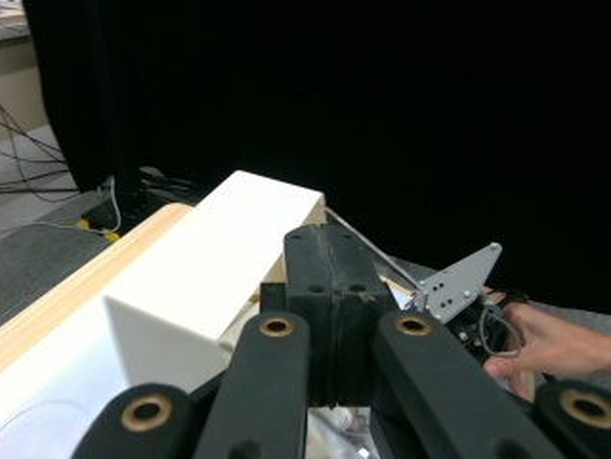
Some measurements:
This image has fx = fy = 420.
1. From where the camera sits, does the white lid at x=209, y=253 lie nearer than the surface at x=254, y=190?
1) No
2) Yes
2) Yes
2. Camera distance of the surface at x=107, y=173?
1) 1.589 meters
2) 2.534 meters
1) 1.589 meters
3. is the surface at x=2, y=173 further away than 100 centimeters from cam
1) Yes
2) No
1) Yes
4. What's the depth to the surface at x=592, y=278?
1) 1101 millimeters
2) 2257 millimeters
1) 1101 millimeters
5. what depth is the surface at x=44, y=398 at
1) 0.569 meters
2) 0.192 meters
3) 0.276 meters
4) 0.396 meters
4) 0.396 meters
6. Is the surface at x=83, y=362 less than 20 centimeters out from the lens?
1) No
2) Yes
1) No
